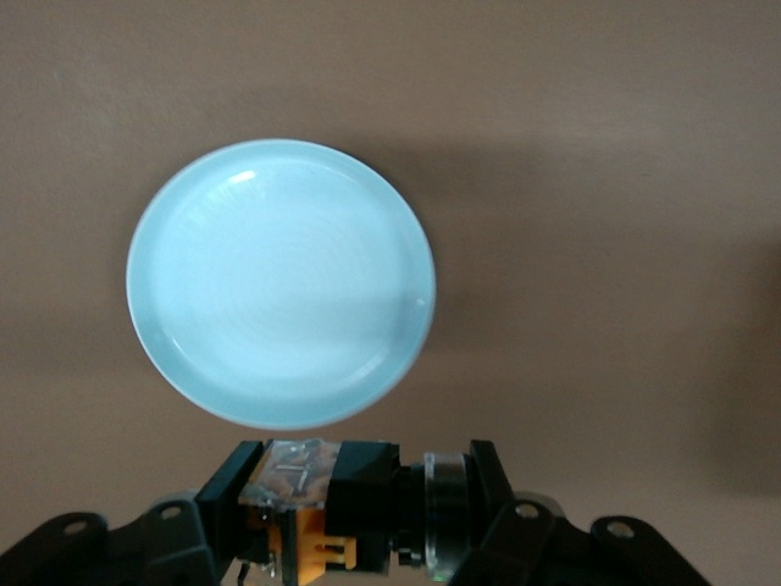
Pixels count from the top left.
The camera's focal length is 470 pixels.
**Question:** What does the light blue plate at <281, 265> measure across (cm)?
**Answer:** 18.4 cm

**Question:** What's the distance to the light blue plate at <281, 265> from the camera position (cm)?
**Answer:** 29.9 cm

